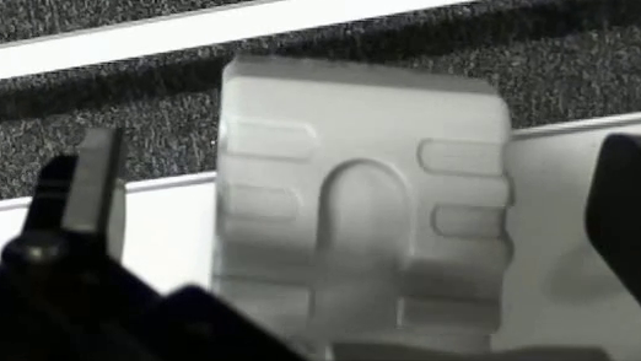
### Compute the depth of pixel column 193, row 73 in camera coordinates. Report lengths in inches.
35.4 inches from the camera.

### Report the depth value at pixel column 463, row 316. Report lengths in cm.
About 15.9 centimeters.

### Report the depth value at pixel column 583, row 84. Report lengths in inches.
I'd estimate 36.7 inches.

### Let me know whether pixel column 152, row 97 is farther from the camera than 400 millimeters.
Yep

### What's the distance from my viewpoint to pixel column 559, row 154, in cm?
That's 22.6 centimeters.

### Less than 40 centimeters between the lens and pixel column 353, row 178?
Yep

